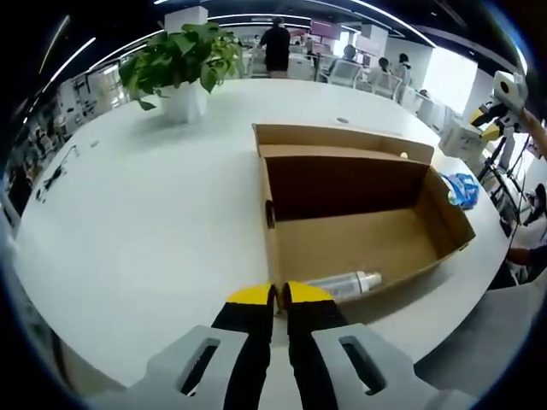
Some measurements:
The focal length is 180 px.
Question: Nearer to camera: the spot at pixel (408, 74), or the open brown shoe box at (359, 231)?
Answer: the open brown shoe box at (359, 231)

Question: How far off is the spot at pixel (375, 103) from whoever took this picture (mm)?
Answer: about 742 mm

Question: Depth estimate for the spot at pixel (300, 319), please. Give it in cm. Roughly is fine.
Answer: about 7 cm

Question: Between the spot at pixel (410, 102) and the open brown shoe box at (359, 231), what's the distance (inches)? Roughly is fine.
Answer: about 179 in

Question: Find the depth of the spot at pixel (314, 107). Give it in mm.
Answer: about 556 mm

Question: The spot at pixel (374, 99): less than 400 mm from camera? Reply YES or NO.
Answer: NO

